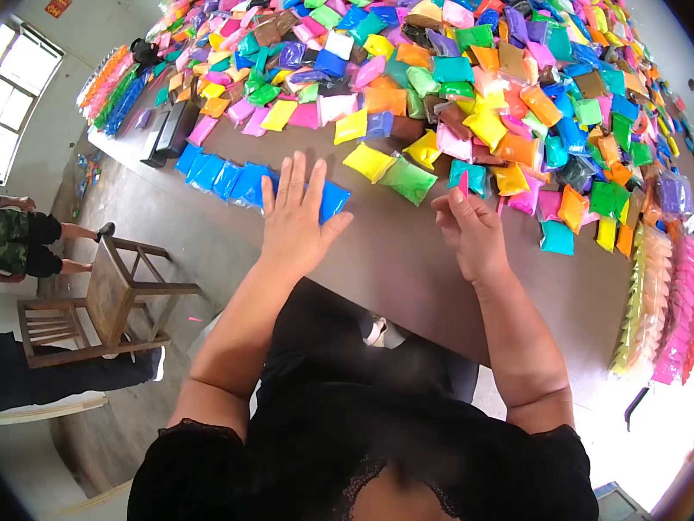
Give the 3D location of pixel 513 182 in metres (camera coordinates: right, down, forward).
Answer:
(0.237, -0.109, 0.314)

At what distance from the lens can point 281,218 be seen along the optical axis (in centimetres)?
33.9

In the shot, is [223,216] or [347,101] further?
[223,216]

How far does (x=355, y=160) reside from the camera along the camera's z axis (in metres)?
0.370

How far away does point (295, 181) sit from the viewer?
34.1 centimetres

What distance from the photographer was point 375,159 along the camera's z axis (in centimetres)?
36.4

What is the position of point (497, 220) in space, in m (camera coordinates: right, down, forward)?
(0.176, -0.045, 0.273)

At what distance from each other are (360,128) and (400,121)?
0.062 m

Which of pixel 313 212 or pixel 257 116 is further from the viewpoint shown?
pixel 257 116

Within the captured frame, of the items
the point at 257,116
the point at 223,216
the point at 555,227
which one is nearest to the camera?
the point at 555,227

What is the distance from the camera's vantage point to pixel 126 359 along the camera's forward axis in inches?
42.52

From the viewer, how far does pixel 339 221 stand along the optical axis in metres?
0.333

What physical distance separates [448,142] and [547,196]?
0.594 feet

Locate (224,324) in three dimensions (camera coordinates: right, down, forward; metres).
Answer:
(-0.153, 0.082, 0.304)

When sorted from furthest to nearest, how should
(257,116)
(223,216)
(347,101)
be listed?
(223,216) → (257,116) → (347,101)

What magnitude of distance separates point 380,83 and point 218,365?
0.472 meters

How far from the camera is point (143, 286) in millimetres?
817

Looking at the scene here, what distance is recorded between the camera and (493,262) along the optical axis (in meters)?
0.268

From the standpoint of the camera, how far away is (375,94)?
351mm

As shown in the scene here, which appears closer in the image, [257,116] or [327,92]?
[327,92]

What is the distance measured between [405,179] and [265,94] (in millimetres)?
297

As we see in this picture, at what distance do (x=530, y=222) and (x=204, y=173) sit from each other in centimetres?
56.3

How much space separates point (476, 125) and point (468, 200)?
0.117m
